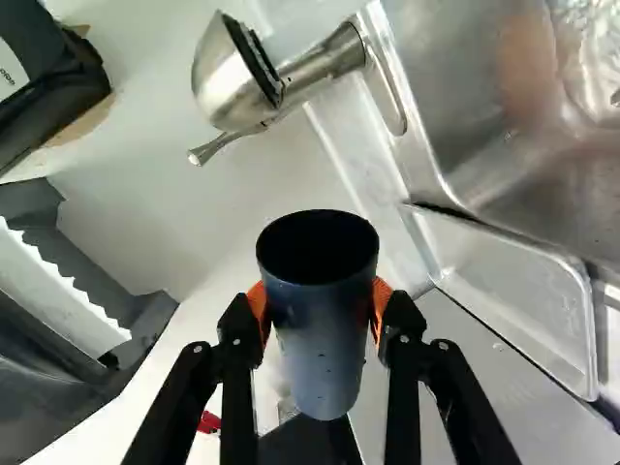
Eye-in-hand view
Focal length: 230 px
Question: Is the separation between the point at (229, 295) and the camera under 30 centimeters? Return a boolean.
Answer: False

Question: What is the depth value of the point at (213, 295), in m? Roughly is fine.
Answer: 0.50

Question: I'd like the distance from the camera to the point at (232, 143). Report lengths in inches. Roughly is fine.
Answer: 16

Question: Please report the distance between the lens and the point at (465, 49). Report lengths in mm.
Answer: 273

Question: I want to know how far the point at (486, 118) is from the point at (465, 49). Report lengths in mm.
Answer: 87

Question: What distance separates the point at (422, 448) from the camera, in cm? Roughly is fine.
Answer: 33

